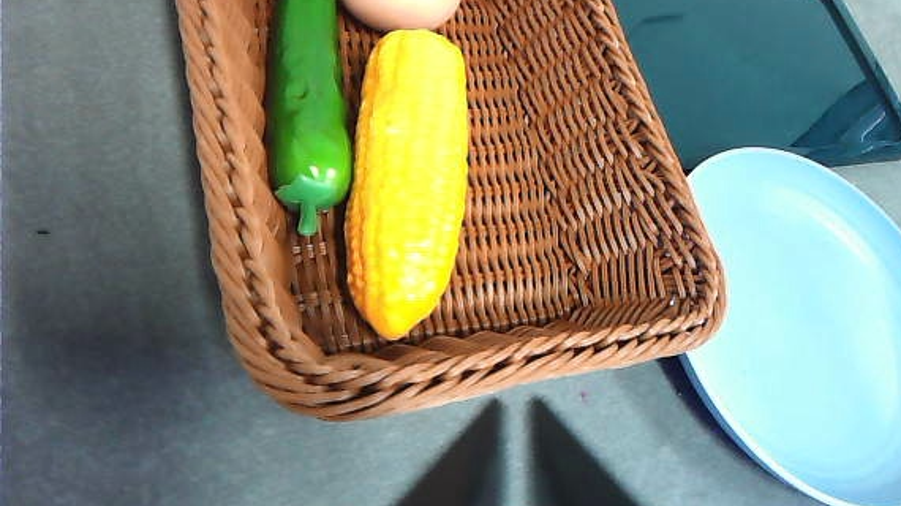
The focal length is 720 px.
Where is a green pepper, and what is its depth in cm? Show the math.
Position in the image: (307, 68)
Edge pixels: (273, 51), (339, 49)
Apparent size = √((339 - 273)² + (51 - 49)²) = 66 px
Actual size ≈ 2.8 cm
Distance from the camera = focal length × actual size / apparent size = 720 × 2.8 / 66 = 30.5 cm
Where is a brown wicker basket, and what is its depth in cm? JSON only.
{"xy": [475, 361], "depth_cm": 24.0}
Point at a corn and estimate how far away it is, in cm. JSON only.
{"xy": [407, 182], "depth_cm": 27.7}
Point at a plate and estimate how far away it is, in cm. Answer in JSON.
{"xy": [830, 321], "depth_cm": 41.5}
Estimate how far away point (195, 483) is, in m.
0.25
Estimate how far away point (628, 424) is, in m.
0.33
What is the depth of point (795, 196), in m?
0.44
